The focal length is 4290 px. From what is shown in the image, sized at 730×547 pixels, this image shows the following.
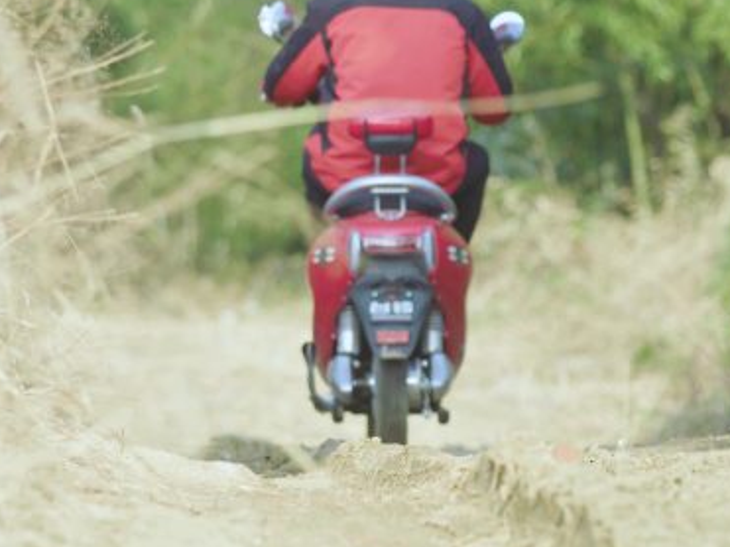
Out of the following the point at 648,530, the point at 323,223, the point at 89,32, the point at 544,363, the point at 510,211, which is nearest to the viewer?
the point at 648,530

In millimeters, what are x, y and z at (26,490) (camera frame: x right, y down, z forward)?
(-688, 442, 8727)

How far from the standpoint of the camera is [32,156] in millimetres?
10606

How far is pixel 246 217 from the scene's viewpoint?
140 ft

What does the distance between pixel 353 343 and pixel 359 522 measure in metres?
3.50

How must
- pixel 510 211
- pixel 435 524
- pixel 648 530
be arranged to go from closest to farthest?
pixel 648 530 → pixel 435 524 → pixel 510 211

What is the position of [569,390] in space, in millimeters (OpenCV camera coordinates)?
(1124, 643, 23548)

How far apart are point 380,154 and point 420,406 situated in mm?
793

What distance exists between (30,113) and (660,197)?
959 inches

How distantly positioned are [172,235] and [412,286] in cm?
3105

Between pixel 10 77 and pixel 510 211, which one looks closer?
pixel 10 77

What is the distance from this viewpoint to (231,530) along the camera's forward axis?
915 cm

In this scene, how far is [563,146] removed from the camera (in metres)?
36.4

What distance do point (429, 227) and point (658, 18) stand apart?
1971 cm

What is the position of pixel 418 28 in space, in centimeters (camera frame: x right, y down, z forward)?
(17, -77, 1345)

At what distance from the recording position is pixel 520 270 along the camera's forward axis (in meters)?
31.8

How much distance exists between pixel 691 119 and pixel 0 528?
25.6 m

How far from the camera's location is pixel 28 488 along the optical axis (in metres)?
8.77

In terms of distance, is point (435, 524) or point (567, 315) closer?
point (435, 524)

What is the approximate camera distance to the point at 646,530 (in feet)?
26.9

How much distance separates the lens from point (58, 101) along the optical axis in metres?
11.1

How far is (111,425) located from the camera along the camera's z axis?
35.6 ft

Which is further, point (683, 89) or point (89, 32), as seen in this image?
point (683, 89)
